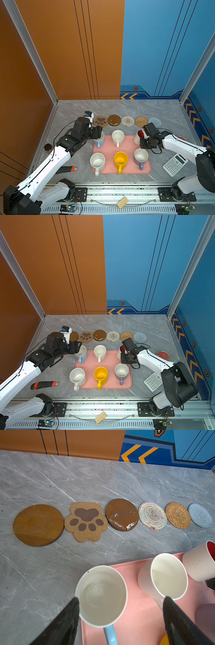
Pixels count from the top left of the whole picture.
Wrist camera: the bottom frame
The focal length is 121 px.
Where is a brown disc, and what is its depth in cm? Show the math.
Position in the image: (38, 525)
Edges: (38, 504), (38, 546)
Size in pixels = 546 − 504 = 42 px
Real size ≈ 11.1 cm
Distance from the camera = focal length × real size ÷ size in pixels = 121 × 11.1 ÷ 42 = 32.0 cm
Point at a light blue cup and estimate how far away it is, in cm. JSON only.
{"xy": [102, 595], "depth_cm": 28.1}
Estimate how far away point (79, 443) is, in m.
0.437
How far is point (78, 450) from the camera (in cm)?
45.6
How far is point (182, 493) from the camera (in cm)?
52.2
